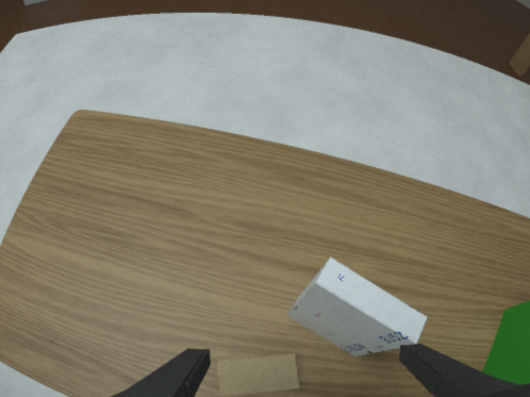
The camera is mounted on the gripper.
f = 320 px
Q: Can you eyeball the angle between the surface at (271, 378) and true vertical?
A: 90 degrees.
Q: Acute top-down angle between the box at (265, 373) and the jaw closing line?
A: 7 degrees.
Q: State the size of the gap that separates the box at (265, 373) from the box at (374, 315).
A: 0.021m.
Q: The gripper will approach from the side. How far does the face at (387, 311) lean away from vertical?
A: 90 degrees.
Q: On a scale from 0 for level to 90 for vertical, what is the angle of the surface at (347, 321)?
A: 90 degrees.
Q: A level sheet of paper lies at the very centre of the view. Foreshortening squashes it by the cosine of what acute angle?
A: 31 degrees.
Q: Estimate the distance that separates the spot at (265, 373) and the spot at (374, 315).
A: 0.098m.
